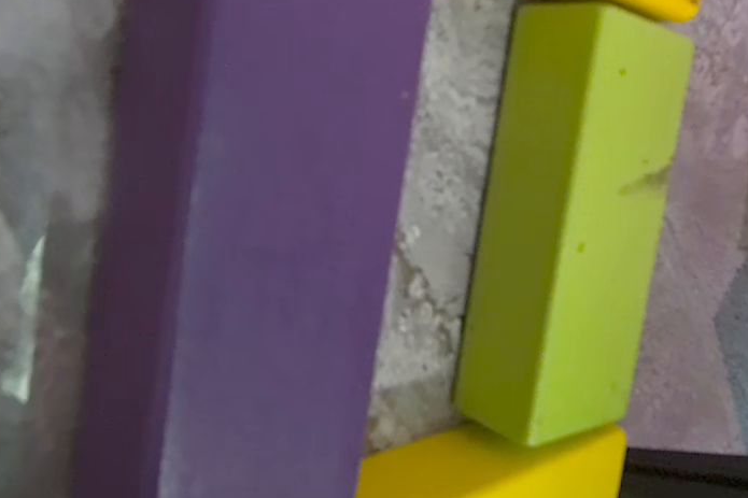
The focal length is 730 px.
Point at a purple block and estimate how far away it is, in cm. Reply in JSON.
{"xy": [276, 24], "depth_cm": 6.5}
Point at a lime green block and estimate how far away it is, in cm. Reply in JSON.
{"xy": [598, 69], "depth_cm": 10.0}
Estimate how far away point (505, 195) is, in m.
0.110
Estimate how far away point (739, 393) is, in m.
0.202
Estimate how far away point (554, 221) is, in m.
0.103
